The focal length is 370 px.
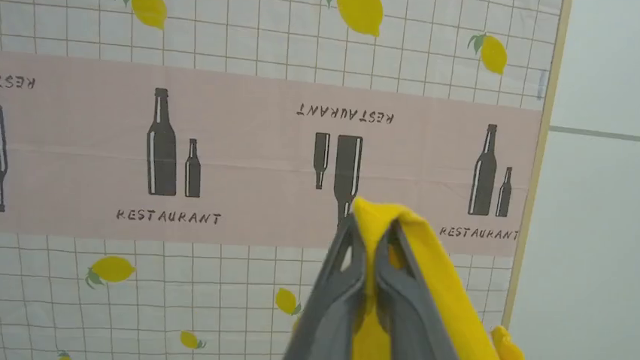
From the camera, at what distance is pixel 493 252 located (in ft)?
2.365

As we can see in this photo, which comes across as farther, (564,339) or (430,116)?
(564,339)

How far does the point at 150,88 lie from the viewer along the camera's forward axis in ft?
2.060

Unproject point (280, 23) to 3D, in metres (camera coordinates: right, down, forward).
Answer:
(-0.062, -0.258, 0.622)

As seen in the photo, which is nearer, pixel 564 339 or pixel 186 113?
pixel 186 113

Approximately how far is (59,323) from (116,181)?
300 mm

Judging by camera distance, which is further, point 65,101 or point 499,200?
point 499,200

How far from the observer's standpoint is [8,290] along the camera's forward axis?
26.71 inches

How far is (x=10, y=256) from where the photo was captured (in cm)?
66.6

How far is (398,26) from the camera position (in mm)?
635

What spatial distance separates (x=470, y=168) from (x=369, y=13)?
1.115 feet

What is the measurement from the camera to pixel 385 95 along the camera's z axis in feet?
2.148

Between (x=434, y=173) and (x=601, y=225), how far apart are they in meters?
0.592

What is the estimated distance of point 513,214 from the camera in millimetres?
712

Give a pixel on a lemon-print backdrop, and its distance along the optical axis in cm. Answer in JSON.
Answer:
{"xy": [103, 316], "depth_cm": 69.6}

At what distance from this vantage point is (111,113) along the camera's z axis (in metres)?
0.631

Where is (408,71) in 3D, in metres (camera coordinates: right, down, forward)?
(0.160, -0.195, 0.650)

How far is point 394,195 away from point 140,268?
1.586ft
